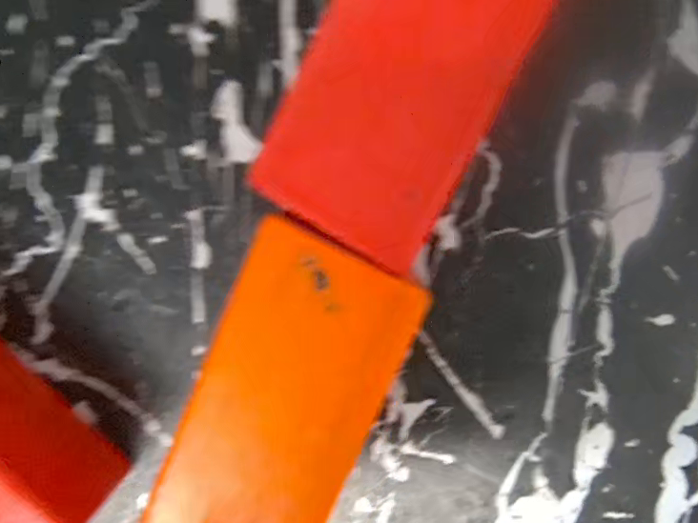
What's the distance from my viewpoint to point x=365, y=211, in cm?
I'd estimate 10.4 centimeters.

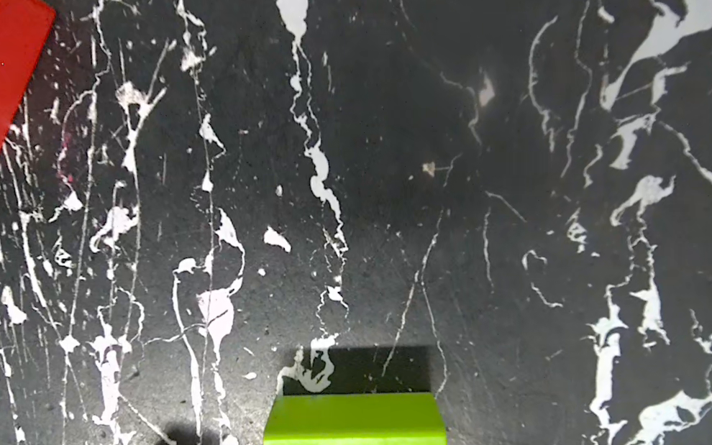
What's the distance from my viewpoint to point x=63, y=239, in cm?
I'd estimate 17.8 centimeters.

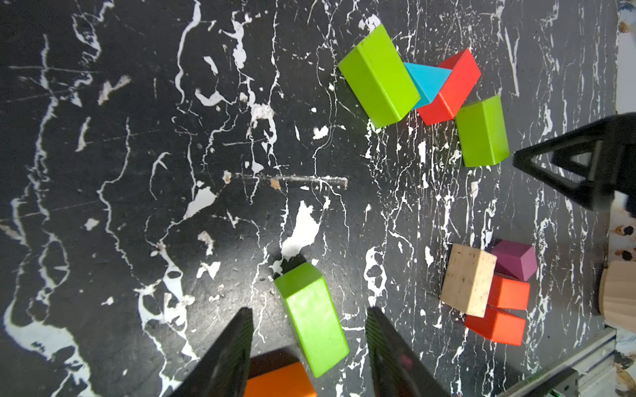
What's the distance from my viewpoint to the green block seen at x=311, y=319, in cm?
I'd estimate 14.3 centimeters.

